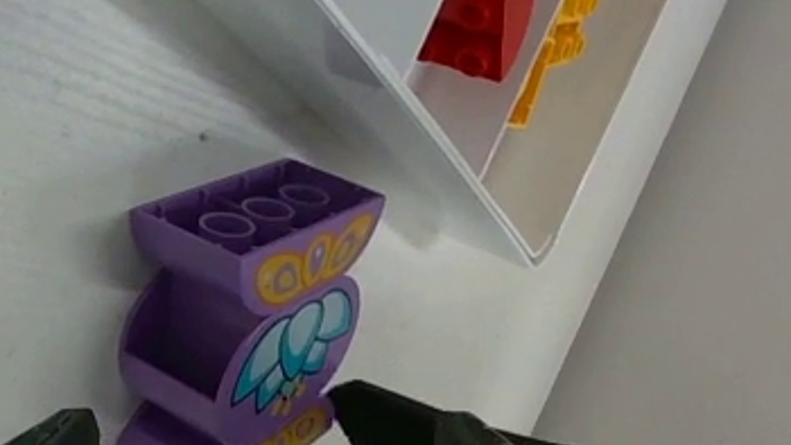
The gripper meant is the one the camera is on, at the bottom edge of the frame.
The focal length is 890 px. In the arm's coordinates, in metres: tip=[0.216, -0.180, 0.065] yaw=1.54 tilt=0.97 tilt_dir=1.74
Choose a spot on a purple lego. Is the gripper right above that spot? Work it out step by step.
Purple lego: pixel (265, 233)
Going straight down, the gripper lands at: (17, 291)
Gap right in the picture ≈ 0.052 m
Gap up in the picture ≈ -0.008 m (as if seen from straight overhead; perspective puts the point's pixel above the landing spot)
Picture right, in the arm's axes = (cos(yaw), sin(yaw)) = (cos(1.54), sin(1.54)) = (0.031, 1.000)
Picture up, in the arm's axes = (-sin(yaw), cos(yaw)) = (-1.000, 0.031)
Move = gap right · picture right + gap up · picture up = 0.052 · (0.031, 1.000) + (-0.008) · (-1.000, 0.031) = (0.010, 0.052) m
Target = tip + move = (0.216, -0.180) + (0.010, 0.052) = (0.226, -0.128) m
Length of the move = √(0.010² + 0.052²) = 0.053 m
Lined up (within 0.02 m)? 0.053 ≥ 0.02, so no
